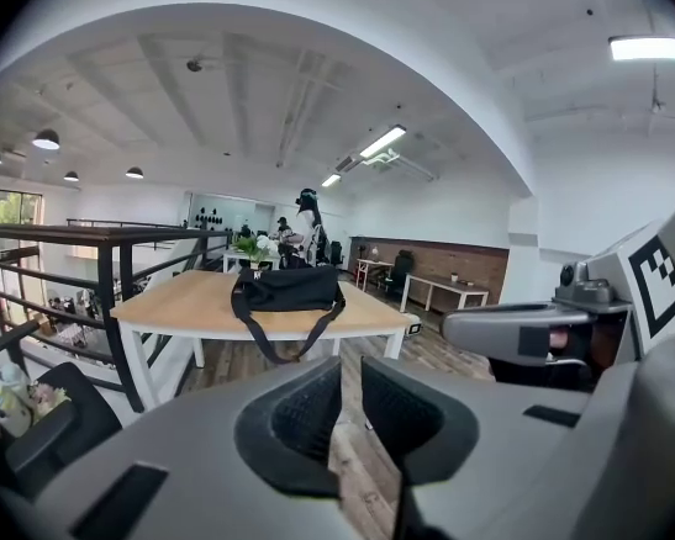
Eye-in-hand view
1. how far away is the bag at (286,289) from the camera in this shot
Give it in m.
0.76 m
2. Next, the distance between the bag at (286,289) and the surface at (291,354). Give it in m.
1.13 m
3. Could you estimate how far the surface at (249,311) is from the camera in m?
0.64 m
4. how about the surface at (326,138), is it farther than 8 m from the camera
no
